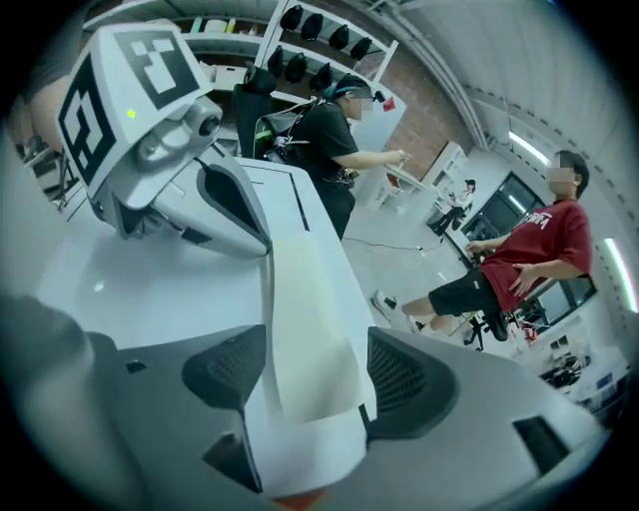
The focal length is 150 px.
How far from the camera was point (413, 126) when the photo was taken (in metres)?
1.871

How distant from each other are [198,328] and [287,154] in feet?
2.971

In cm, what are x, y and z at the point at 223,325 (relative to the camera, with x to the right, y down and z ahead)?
(-7.9, 6.1, 10.6)

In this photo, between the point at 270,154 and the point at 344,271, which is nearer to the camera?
the point at 344,271

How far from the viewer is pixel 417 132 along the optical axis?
6.461 ft

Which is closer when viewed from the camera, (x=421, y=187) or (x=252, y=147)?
(x=252, y=147)

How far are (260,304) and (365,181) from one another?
8.431ft

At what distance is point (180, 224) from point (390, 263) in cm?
182.2

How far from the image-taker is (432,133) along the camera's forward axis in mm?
2011

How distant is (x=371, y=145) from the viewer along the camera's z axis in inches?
57.77

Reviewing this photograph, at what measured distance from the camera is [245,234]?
11.5cm

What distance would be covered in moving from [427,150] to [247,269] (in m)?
3.782

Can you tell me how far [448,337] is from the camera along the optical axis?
4.019 feet

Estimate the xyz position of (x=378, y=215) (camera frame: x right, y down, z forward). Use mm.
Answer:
(991, -622, 2328)

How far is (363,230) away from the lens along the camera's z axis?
1.878 m

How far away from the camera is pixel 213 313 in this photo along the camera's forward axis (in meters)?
0.109

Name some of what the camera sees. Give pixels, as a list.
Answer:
- white counter (150, 290)

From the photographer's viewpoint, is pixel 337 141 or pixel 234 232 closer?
pixel 234 232
